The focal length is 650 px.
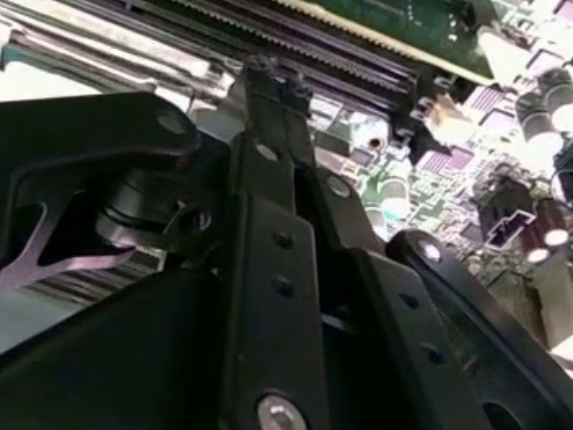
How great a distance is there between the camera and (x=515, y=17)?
148 millimetres

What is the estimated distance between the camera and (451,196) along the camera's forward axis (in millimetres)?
188

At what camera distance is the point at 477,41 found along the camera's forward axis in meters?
0.133

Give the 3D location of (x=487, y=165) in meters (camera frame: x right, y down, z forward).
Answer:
(0.053, -0.014, 0.179)

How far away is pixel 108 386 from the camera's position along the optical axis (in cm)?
6.7

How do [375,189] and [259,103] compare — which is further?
[375,189]

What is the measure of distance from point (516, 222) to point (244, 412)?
0.134 meters

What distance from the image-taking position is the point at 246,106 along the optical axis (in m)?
0.135

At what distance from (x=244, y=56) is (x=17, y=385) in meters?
0.111

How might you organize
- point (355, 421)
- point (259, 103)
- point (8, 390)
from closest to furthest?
point (8, 390) < point (355, 421) < point (259, 103)

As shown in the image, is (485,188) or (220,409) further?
(485,188)

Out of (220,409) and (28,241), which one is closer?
(220,409)

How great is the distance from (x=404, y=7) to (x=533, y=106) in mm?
54

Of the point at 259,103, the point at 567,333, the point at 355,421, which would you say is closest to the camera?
the point at 355,421

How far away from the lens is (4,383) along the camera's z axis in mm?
61

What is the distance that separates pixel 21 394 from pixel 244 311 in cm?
2.6

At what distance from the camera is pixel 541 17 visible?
0.484ft

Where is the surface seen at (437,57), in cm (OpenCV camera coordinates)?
(2.7, -2.9, 12.0)

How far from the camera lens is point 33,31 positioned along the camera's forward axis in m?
0.154

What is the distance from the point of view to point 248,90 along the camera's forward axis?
0.460 ft

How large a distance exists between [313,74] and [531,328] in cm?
9.7

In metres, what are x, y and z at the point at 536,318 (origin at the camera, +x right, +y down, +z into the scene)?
(0.071, 0.029, 0.196)
